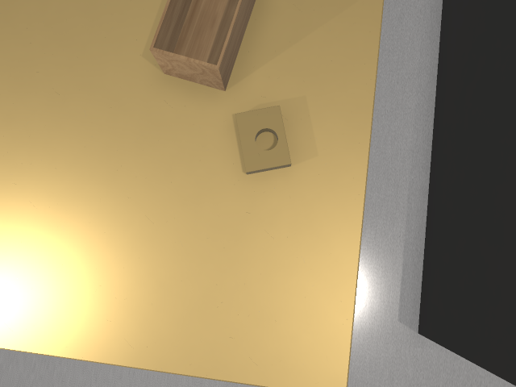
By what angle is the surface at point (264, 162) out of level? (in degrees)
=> 0°
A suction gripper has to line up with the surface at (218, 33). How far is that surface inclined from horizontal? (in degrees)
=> 0°
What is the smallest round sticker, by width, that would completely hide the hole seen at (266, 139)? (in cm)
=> 3.2 cm
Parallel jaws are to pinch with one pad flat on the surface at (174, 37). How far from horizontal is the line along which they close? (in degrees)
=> 2°
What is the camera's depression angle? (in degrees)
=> 82°
